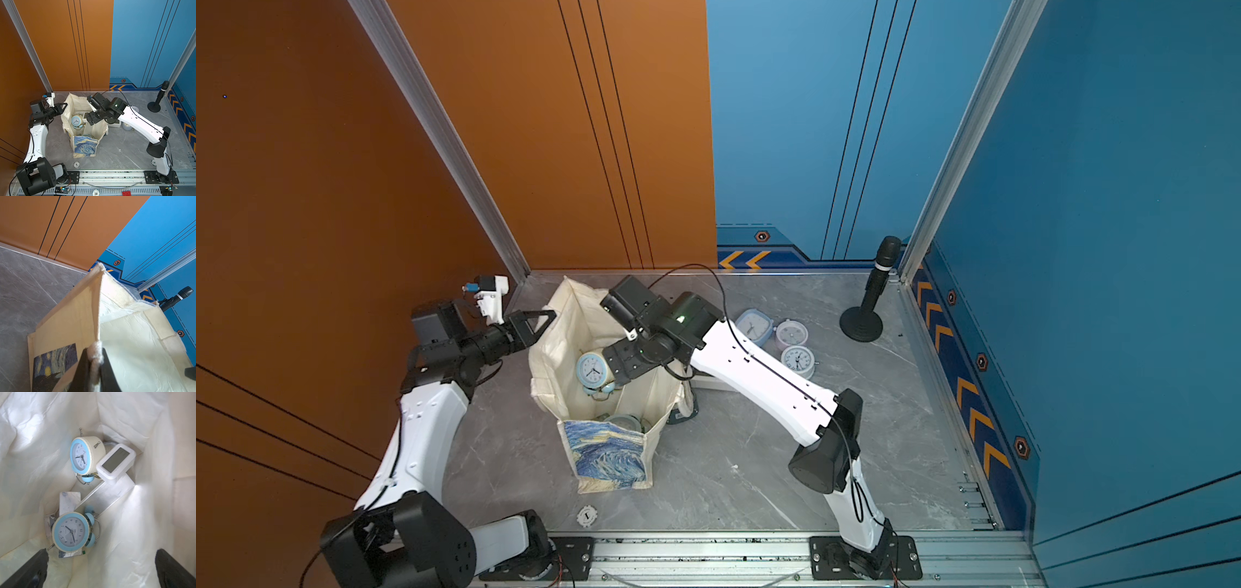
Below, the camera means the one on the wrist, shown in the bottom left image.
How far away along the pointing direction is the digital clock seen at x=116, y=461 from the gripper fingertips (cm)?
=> 20.0 cm
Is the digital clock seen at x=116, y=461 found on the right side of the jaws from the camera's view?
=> yep
